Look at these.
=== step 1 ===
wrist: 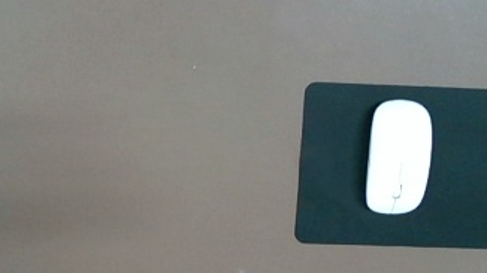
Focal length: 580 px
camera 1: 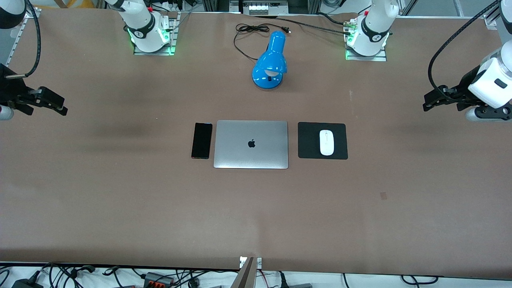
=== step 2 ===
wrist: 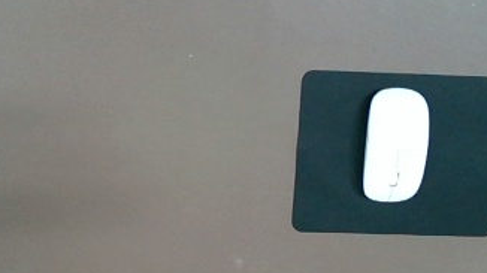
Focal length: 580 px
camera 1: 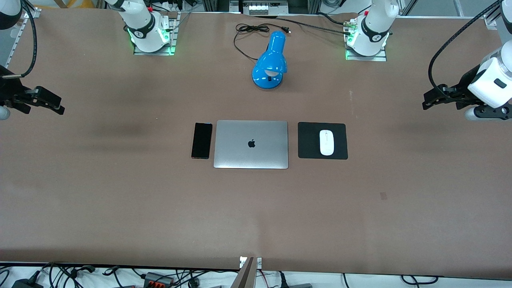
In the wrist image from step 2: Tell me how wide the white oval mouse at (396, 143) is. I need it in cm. 6.1 cm
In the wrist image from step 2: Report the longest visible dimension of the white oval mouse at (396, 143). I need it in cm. 11.0 cm
